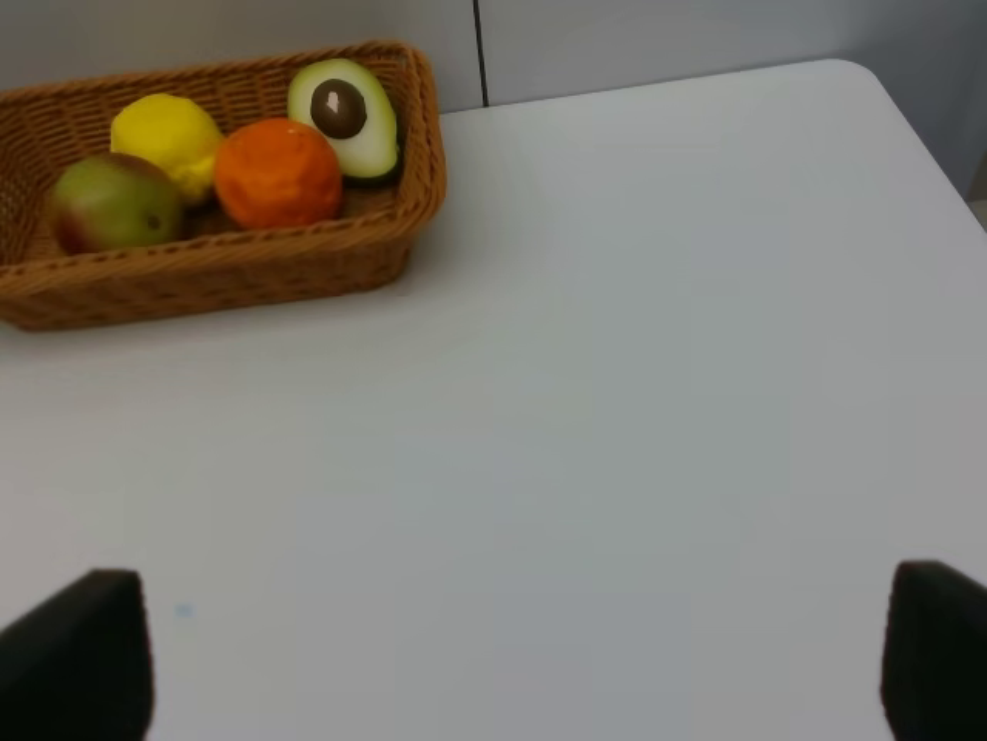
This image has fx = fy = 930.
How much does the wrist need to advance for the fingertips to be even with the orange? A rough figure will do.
Along the gripper's pointing direction, the orange lies ahead of the fingertips by 17 inches.
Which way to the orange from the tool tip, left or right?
From the hand's current position, the orange is to the left.
